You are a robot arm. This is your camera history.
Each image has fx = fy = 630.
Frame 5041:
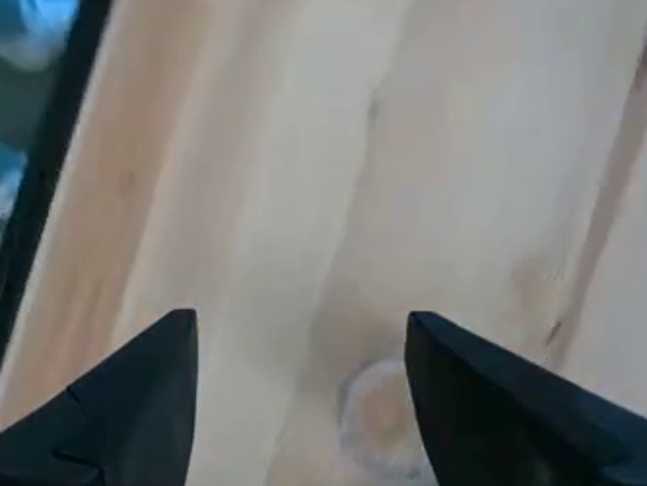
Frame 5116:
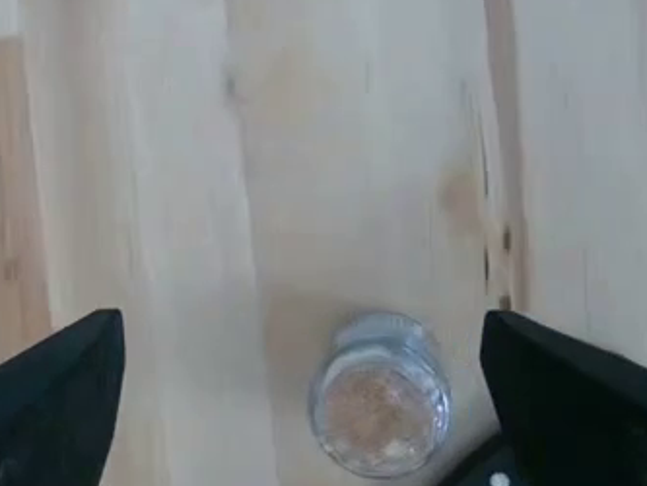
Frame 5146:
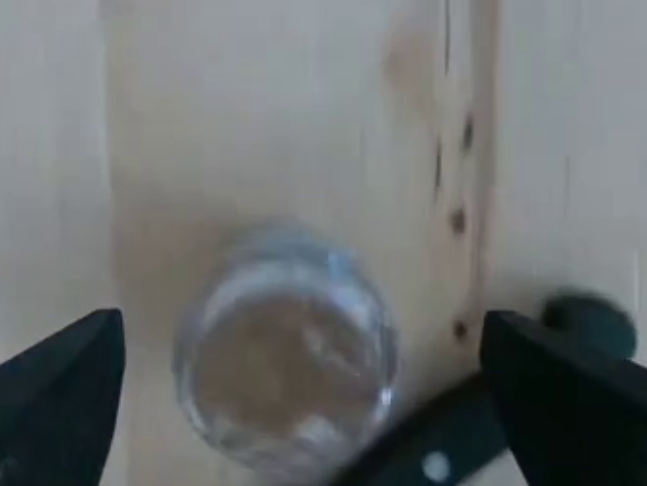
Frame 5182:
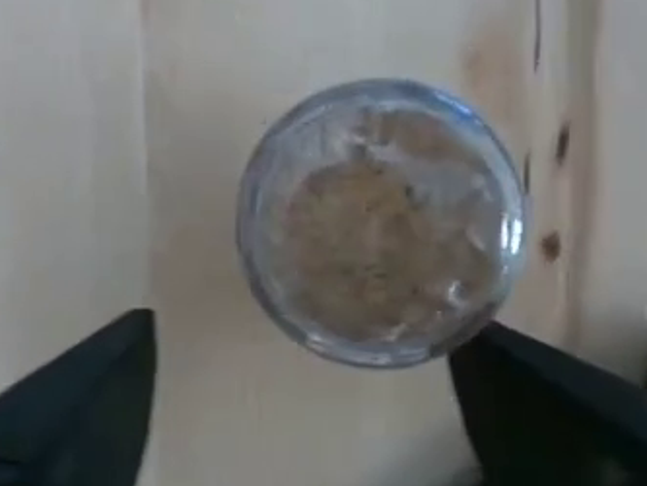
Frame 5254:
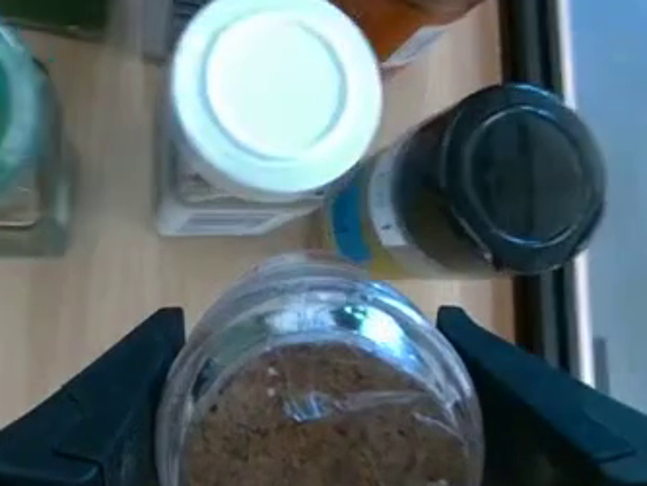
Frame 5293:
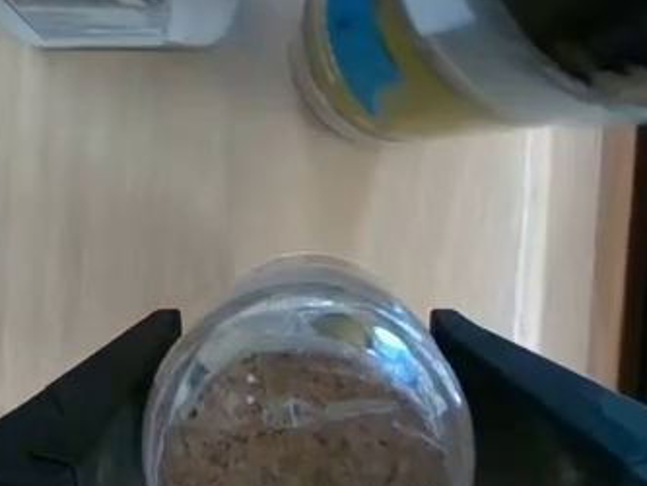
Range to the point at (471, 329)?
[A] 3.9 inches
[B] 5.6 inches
[A] 3.9 inches
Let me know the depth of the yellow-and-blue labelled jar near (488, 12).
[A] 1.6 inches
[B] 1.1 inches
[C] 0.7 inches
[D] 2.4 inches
[D] 2.4 inches
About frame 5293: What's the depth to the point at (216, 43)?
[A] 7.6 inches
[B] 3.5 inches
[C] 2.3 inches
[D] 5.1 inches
[D] 5.1 inches
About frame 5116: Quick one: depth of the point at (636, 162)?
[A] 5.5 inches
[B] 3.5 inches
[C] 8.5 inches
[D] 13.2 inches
[C] 8.5 inches
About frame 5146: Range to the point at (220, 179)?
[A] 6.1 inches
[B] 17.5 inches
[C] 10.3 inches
[A] 6.1 inches
